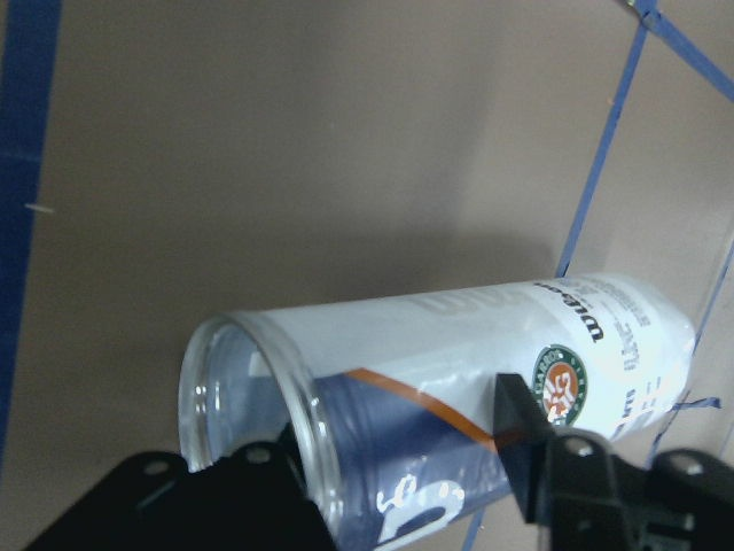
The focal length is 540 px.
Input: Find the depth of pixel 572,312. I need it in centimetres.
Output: Measured from the camera, pixel 572,312 is 19.2 centimetres away.
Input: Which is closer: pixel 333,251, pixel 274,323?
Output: Depth-wise, of pixel 333,251 and pixel 274,323, the nearer is pixel 274,323.
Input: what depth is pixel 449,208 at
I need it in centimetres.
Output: From the lens, pixel 449,208 is about 21.7 centimetres away.
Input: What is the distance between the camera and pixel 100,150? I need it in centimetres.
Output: Relative to the camera, pixel 100,150 sits at a depth of 13.5 centimetres.
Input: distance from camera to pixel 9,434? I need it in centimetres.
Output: The photo places pixel 9,434 at a depth of 14.5 centimetres.
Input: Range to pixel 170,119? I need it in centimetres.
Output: Pixel 170,119 lies at roughly 14.2 centimetres from the camera.
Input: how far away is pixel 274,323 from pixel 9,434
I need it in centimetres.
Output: Between pixel 9,434 and pixel 274,323, the distance is 8.1 centimetres.
